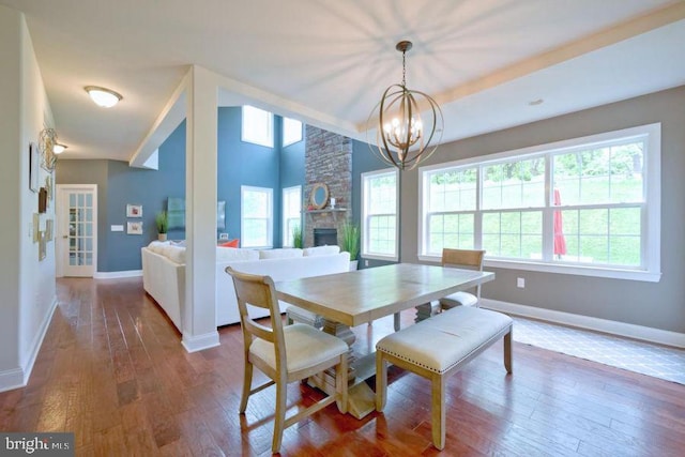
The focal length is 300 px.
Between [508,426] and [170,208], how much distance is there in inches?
283

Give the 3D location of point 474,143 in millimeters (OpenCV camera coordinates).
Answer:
(1881, -1204, 4262)

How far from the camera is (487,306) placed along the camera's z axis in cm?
403

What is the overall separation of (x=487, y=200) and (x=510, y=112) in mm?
1204

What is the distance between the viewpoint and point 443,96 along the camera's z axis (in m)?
3.26

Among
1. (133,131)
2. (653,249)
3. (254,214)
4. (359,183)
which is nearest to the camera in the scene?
(653,249)

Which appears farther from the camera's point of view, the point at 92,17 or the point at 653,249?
the point at 653,249

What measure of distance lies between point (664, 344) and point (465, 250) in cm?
200

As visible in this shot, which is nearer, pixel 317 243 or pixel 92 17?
pixel 92 17

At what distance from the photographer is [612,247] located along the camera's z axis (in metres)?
3.18

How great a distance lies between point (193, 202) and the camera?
259cm

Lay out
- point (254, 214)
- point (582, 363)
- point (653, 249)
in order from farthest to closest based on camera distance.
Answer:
1. point (254, 214)
2. point (653, 249)
3. point (582, 363)

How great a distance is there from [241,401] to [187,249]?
1.48 m

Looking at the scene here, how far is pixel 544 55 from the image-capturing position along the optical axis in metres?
2.50

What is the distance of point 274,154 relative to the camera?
831 centimetres

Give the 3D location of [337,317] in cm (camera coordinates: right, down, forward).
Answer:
(-2, 42, 143)

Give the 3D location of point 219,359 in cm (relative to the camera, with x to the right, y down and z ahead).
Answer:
(-101, 107, 246)

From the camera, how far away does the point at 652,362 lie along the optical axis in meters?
2.45

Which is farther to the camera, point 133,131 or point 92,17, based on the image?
point 133,131

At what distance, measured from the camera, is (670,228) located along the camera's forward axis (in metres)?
2.83

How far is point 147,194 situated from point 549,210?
752 centimetres

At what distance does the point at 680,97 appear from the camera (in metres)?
2.78

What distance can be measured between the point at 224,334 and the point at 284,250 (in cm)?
113
